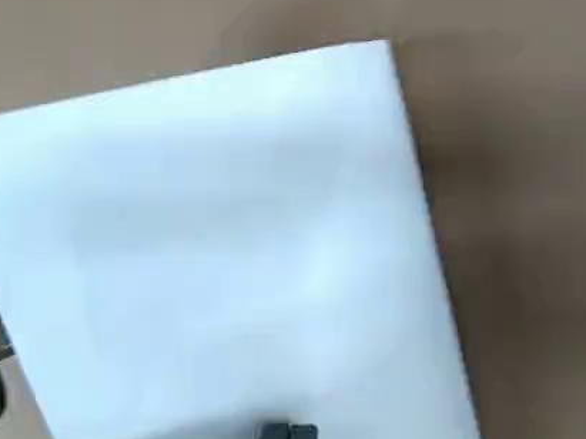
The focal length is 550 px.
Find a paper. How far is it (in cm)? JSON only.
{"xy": [204, 251], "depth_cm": 14.7}
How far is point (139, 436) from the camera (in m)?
0.155
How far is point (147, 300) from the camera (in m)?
0.146
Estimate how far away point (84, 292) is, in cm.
14.4
